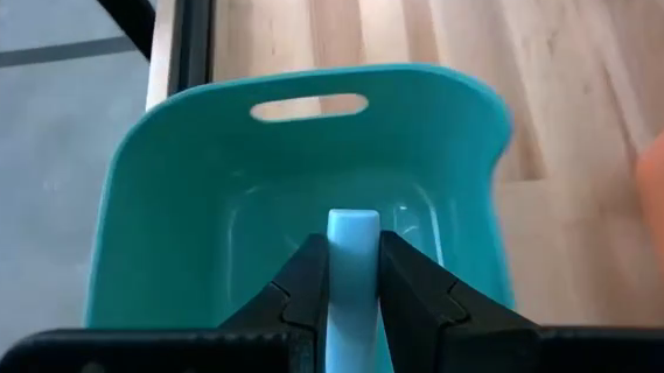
[request] What depth does the camera see the point at column 228, row 51 at? (in centimetres) Just the number.
[reply] 23.8
[request] With the light blue spoon at column 351, row 266 as zero, what's the depth of the teal bin at column 179, row 173? (in centimetres) Just the number.
[reply] 7.4
[request] What's the camera's distance to the point at column 594, row 323? (in centimetres) Just the number.
[reply] 17.4
[request] Where along the depth axis is the point at column 72, row 92, counting from the camera? (in centimetres) Just the number.
[reply] 127.0
[request] How far is the point at column 324, row 105 beyond the point at column 138, row 160 as seen from the camera? (in centimetres) Just the number.
[reply] 7.5
[request] What's the range from the camera to the point at column 72, row 274? (in centimetres) Just the number.
[reply] 107.9
[request] Depth reading at the point at column 5, row 189? (in centimetres) Just the number.
[reply] 118.5
[request] What is the distance between the light blue spoon at column 351, row 266 and the point at column 228, row 51, measured point to point? (in centimetres) Just the number.
[reply] 19.4
